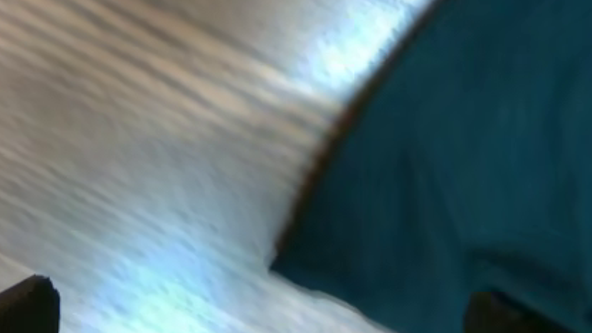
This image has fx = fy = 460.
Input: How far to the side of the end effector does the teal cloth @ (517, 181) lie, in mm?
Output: 93 millimetres right
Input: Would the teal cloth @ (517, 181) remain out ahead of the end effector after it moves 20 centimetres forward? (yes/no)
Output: no
